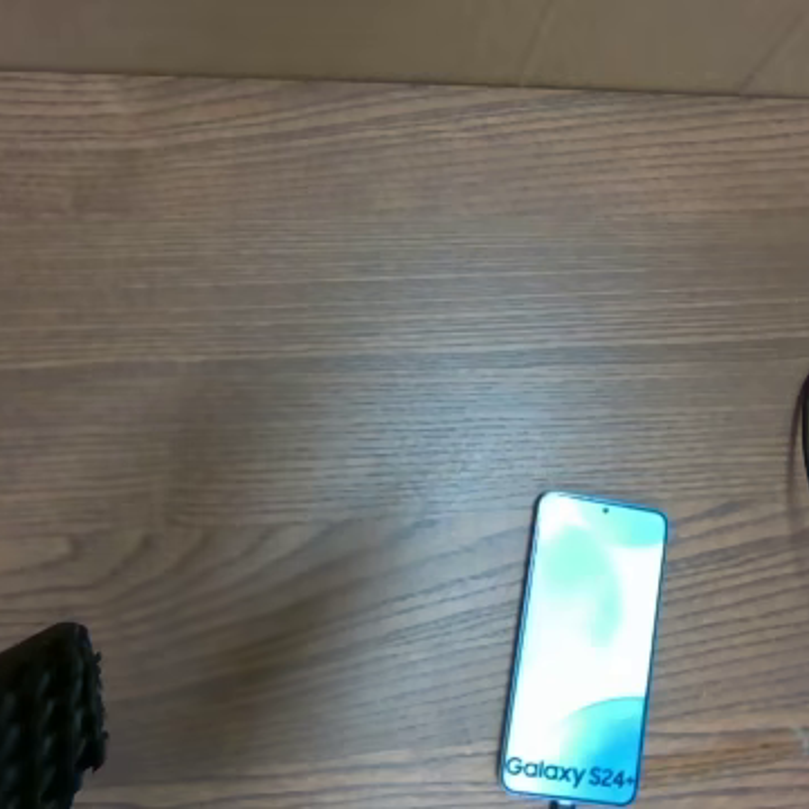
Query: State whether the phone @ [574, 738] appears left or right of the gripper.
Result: Right.
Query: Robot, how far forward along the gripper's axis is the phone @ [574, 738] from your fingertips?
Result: 20 cm.
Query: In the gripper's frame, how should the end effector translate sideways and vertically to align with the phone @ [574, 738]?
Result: Right by 6 cm and down by 25 cm.
